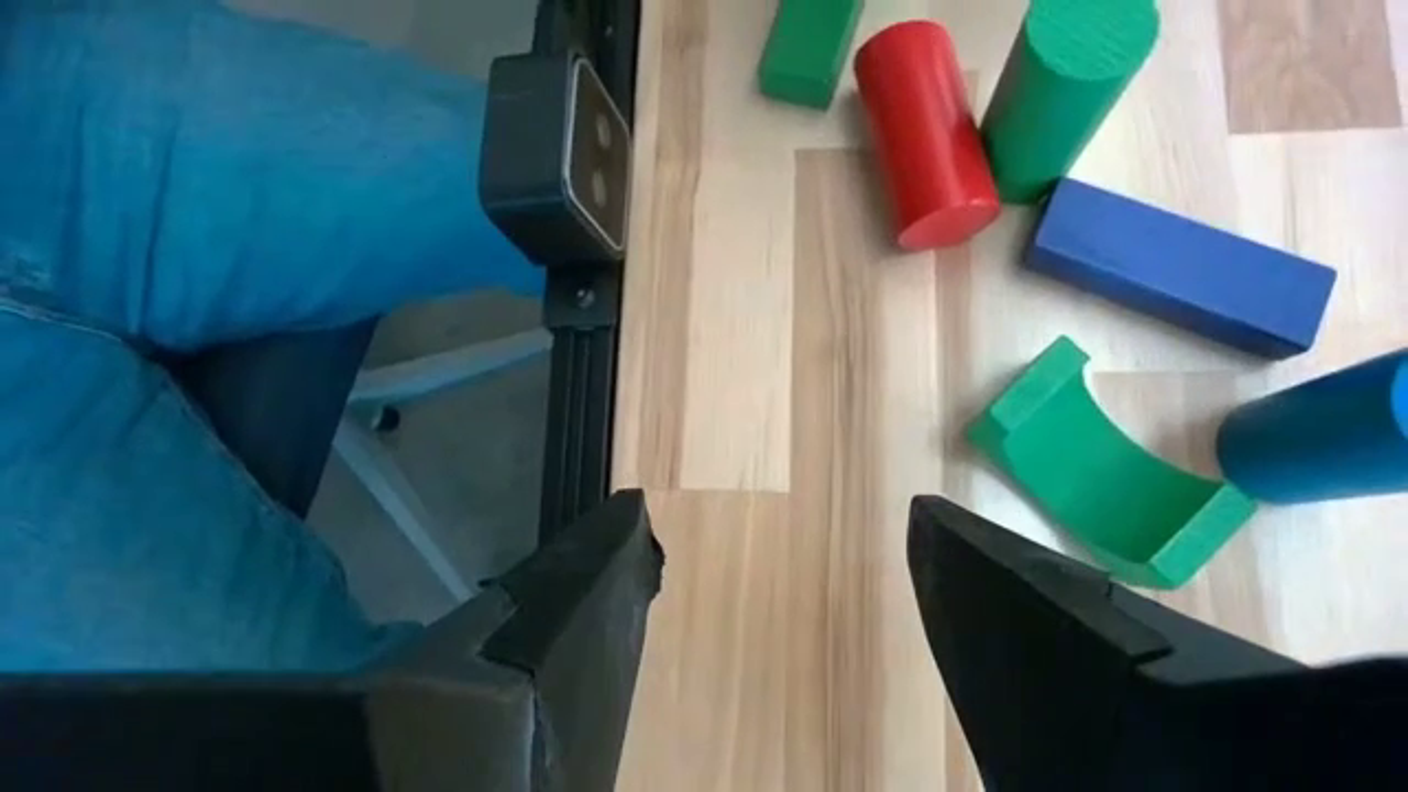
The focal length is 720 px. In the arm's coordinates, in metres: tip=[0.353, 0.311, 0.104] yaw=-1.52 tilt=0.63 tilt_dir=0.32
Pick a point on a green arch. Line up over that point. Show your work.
Green arch: pixel (1101, 460)
Going straight down, the gripper lands at: (820, 548)
Offset right in the image ≈ 0.075 m
Offset up in the image ≈ 0.022 m
Image right, in the arm's axes = (cos(yaw), sin(yaw)) = (cos(-1.52), sin(-1.52)) = (0.051, -0.999)
Image up, in the arm's axes = (-sin(yaw), cos(yaw)) = (0.999, 0.051)
Move = offset right * image right + offset up * image up = 0.075 * (0.051, -0.999) + 0.022 * (0.999, 0.051) = (0.026, -0.074) m
Target = tip + move = (0.353, 0.311) + (0.026, -0.074) = (0.379, 0.237) m
Distance to move = sqrt(0.026^2 + (-0.074)^2) = 0.078 m
Already lined up (within 0.02 m)? 0.078 >= 0.02, so no
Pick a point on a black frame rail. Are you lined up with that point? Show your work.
Black frame rail: pixel (577, 331)
Going straight down, the gripper lands at: (820, 548)
Offset right in the image ≈ -0.074 m
Offset up in the image ≈ 0.067 m
Image right, in the arm's axes = (cos(yaw), sin(yaw)) = (cos(-1.52), sin(-1.52)) = (0.051, -0.999)
Image up, in the arm's axes = (-sin(yaw), cos(yaw)) = (0.999, 0.051)
Move = offset right * image right + offset up * image up = -0.074 * (0.051, -0.999) + 0.067 * (0.999, 0.051) = (0.063, 0.077) m
Target = tip + move = (0.353, 0.311) + (0.063, 0.077) = (0.416, 0.388) m
Distance to move = sqrt(0.063^2 + 0.077^2) = 0.099 m
Lined up (within 0.02 m)? 0.099 >= 0.02, so no
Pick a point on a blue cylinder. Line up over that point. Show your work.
Blue cylinder: pixel (1321, 430)
Going straight down, the gripper lands at: (820, 548)
Offset right in the image ≈ 0.113 m
Offset up in the image ≈ 0.023 m
Image right, in the arm's axes = (cos(yaw), sin(yaw)) = (cos(-1.52), sin(-1.52)) = (0.051, -0.999)
Image up, in the arm's axes = (-sin(yaw), cos(yaw)) = (0.999, 0.051)
Move = offset right * image right + offset up * image up = 0.113 * (0.051, -0.999) + 0.023 * (0.999, 0.051) = (0.029, -0.112) m
Target = tip + move = (0.353, 0.311) + (0.029, -0.112) = (0.382, 0.199) m
Distance to move = sqrt(0.029^2 + (-0.112)^2) = 0.116 m
Already lined up (within 0.02 m)? 0.116 >= 0.02, so no
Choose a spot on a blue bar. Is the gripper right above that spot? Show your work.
Blue bar: pixel (1182, 262)
Going straight down, the gripper lands at: (820, 548)
Offset right in the image ≈ 0.101 m
Offset up in the image ≈ 0.075 m
Image right, in the arm's axes = (cos(yaw), sin(yaw)) = (cos(-1.52), sin(-1.52)) = (0.051, -0.999)
Image up, in the arm's axes = (-sin(yaw), cos(yaw)) = (0.999, 0.051)
Move = offset right * image right + offset up * image up = 0.101 * (0.051, -0.999) + 0.075 * (0.999, 0.051) = (0.080, -0.097) m
Target = tip + move = (0.353, 0.311) + (0.080, -0.097) = (0.433, 0.214) m
Distance to move = sqrt(0.080^2 + (-0.097)^2) = 0.126 m
Lined up (within 0.02 m)? 0.126 >= 0.02, so no
